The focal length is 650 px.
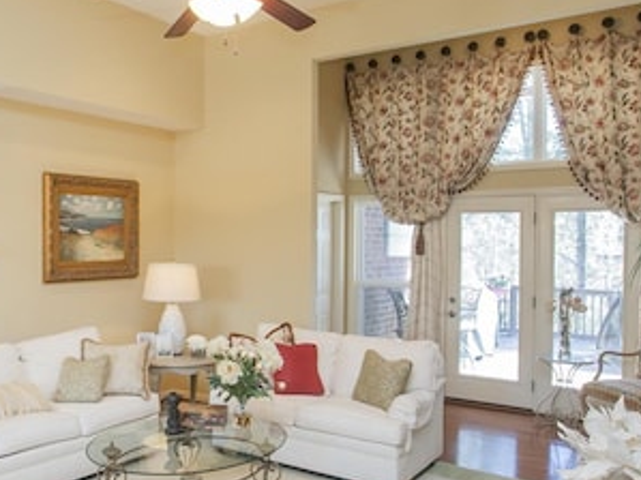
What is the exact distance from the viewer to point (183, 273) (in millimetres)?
5827

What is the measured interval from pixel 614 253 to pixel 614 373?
3.50 ft

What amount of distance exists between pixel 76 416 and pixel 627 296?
484 centimetres

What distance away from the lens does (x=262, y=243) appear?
20.7 feet

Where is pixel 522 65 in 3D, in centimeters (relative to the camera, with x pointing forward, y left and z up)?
(654, -175, 160)

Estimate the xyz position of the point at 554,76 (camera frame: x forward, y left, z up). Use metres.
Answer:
(6.46, -2.00, 1.47)

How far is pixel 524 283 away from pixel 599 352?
2.77 ft

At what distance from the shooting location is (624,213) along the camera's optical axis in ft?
20.4

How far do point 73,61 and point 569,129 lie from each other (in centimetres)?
435

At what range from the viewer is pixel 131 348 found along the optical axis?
4938 mm

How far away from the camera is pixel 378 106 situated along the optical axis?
7.10 meters

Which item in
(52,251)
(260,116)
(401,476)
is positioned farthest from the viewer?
(260,116)

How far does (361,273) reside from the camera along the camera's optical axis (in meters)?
7.44

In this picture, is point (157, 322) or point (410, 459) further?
point (157, 322)

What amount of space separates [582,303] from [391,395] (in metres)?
2.66

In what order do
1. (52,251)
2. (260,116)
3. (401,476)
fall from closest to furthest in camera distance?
1. (401,476)
2. (52,251)
3. (260,116)

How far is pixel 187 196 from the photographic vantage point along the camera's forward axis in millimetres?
6697

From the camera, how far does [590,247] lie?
6.61 metres

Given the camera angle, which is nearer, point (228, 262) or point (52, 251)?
point (52, 251)

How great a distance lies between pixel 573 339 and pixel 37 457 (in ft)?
16.1

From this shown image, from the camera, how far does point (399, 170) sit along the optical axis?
699 cm

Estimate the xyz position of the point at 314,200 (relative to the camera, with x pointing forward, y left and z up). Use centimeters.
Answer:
(609, 10, 36)
